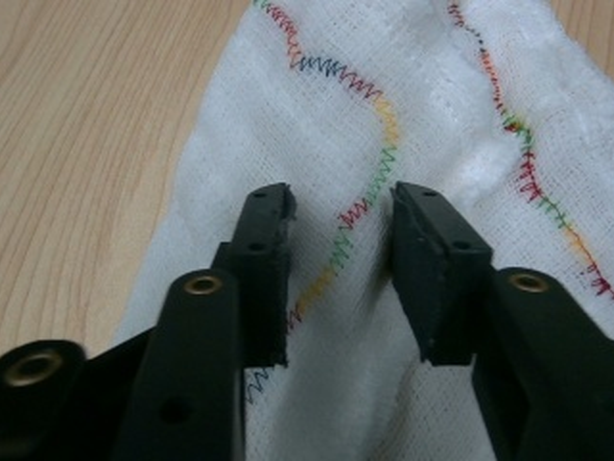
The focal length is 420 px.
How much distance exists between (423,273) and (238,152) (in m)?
0.065

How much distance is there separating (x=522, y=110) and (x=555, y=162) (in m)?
0.019

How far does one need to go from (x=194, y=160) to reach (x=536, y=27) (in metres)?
0.117

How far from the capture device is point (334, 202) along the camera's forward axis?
0.345ft

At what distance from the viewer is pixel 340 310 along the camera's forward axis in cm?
9.9

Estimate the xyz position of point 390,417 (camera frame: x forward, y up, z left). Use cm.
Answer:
(9.1, -4.1, -1.8)

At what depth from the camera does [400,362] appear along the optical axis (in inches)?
3.69

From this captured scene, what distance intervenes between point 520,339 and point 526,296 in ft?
0.036

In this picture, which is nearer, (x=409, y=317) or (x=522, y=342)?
(x=522, y=342)

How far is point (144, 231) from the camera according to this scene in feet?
0.419

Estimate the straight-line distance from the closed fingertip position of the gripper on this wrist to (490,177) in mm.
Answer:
43

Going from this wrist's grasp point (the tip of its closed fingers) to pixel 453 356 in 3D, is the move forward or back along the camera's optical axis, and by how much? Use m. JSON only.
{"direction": "back", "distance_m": 0.030}

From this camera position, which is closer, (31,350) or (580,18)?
(31,350)

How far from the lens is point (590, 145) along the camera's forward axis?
0.120m

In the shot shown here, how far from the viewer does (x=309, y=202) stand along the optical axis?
0.352ft

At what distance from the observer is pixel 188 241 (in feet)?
0.369

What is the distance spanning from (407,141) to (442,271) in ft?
0.158

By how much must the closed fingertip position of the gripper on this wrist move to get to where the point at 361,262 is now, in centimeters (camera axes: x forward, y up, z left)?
(-1.0, -0.6, -0.2)

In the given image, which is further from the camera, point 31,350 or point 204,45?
point 204,45

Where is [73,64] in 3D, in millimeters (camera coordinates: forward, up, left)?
(156, 62, 87)

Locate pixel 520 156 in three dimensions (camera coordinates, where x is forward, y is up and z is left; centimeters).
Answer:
(12.1, 2.2, -6.3)

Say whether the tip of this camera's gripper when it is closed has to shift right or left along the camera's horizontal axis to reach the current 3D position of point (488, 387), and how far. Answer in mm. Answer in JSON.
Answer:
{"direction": "right", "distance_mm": 21}

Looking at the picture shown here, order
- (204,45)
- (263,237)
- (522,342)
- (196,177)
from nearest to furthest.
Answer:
(522,342) → (263,237) → (196,177) → (204,45)

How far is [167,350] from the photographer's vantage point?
0.059m

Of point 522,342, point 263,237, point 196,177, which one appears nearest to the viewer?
point 522,342

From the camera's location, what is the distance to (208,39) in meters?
0.152

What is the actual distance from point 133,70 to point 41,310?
3.46 inches
